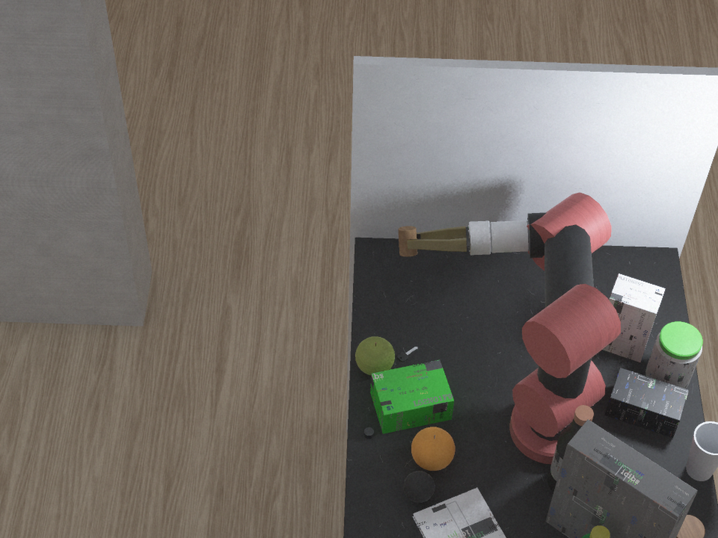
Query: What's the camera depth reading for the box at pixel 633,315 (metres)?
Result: 2.38
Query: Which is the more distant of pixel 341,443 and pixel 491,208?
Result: pixel 341,443
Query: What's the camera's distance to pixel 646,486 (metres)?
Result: 2.02
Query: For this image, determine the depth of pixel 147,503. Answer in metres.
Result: 3.13
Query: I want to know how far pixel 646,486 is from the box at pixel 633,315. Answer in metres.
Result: 0.45
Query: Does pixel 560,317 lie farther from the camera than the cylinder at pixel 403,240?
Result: No.
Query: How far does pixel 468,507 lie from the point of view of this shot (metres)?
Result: 2.27
